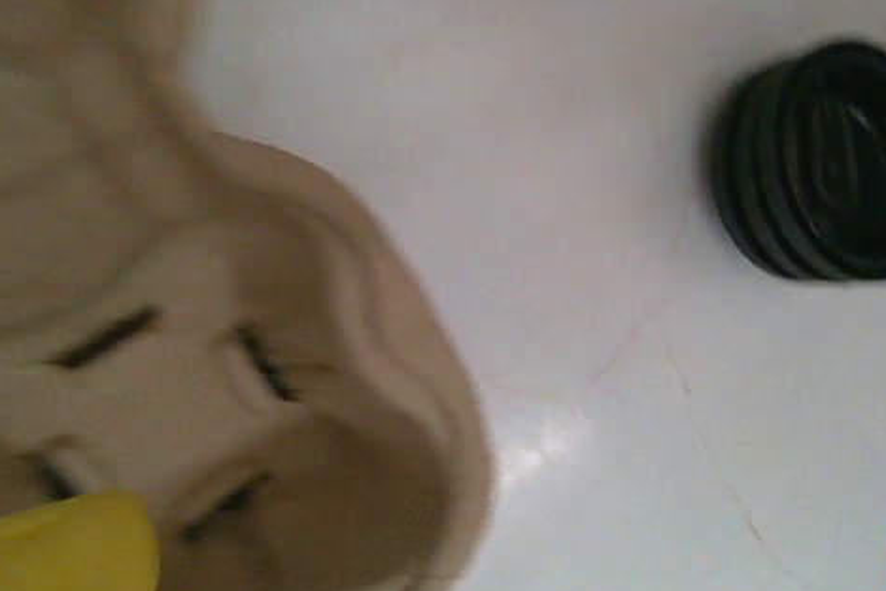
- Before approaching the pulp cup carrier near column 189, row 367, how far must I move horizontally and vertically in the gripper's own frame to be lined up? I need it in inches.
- 2.9 inches left and 0.9 inches down
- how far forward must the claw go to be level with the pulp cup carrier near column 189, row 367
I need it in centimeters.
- 6.7 centimeters
